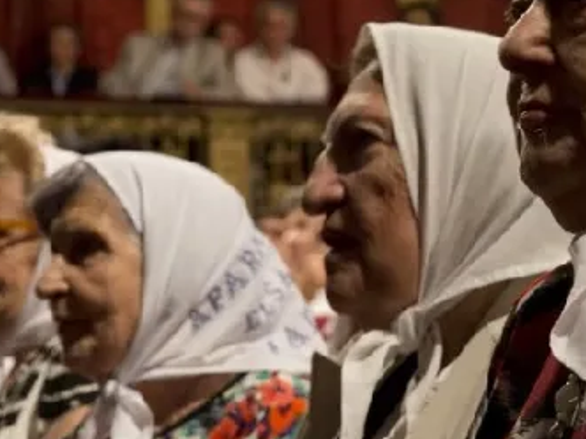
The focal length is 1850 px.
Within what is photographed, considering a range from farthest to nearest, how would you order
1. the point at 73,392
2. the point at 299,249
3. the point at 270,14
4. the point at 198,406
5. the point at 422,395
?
the point at 270,14
the point at 299,249
the point at 73,392
the point at 198,406
the point at 422,395

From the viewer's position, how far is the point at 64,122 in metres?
8.64

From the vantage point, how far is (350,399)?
2.26 metres

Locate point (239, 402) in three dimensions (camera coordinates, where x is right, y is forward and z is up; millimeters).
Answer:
(-78, 2686, -267)

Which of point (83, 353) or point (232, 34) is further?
point (232, 34)

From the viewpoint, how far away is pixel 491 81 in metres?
2.29

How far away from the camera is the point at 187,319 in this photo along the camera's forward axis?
2806 millimetres

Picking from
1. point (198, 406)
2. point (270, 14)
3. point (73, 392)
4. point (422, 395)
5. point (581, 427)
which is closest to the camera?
point (581, 427)

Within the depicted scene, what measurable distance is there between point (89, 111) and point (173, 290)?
5.93 metres

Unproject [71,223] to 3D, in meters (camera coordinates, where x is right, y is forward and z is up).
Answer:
(-0.35, 2.91, -0.01)

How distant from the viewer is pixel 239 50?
383 inches

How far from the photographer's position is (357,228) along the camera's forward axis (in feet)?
7.48

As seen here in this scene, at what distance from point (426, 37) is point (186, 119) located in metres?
6.57

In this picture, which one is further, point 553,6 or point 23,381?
point 23,381

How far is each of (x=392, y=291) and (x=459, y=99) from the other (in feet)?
0.82

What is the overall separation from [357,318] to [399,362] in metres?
0.08

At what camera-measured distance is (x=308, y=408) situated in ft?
8.24

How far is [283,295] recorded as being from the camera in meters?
2.88

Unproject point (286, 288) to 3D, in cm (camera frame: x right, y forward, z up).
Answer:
(-1, 291, -11)

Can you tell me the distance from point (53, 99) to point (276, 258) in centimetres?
586

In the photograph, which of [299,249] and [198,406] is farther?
[299,249]

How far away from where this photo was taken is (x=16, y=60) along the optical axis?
10.2 m

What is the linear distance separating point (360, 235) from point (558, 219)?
0.74 m
